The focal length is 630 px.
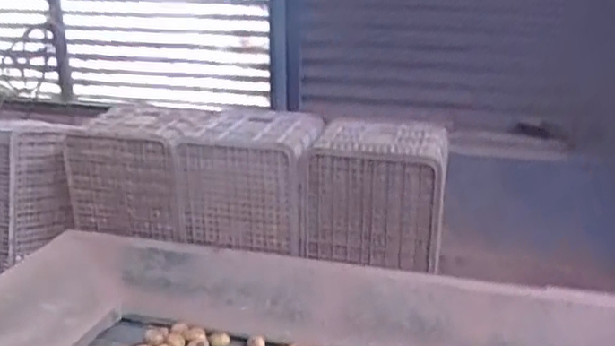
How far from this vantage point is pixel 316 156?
1.413m

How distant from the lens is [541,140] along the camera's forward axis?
6.717 feet

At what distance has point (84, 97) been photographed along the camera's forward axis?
280.3cm

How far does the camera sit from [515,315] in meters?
1.352

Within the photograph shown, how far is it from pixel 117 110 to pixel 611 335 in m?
1.375

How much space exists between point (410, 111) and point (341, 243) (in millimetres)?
928

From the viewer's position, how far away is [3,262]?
6.122 feet

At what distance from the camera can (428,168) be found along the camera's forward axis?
1.381m

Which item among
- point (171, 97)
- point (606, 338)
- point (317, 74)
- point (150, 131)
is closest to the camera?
point (606, 338)

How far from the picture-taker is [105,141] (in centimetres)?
172.3

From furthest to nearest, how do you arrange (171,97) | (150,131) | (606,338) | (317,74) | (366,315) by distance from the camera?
(171,97), (317,74), (150,131), (366,315), (606,338)

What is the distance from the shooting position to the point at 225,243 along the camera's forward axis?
5.324ft

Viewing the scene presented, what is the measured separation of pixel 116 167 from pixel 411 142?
80.3cm

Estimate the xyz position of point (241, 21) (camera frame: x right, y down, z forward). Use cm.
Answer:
(-22.3, -51.4, 212.4)

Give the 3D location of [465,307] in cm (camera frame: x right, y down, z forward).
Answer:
(34.0, 29.0, 134.7)

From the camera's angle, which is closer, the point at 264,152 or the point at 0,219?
the point at 264,152

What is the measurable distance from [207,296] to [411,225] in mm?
506

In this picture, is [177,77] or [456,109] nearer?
[456,109]

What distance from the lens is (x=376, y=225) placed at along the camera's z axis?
142.8 cm

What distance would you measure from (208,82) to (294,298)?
51.27 inches

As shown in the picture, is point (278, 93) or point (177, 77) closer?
point (278, 93)

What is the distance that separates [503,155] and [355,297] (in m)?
0.803

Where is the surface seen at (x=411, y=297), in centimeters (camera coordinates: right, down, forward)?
(24.6, 29.3, 147.9)
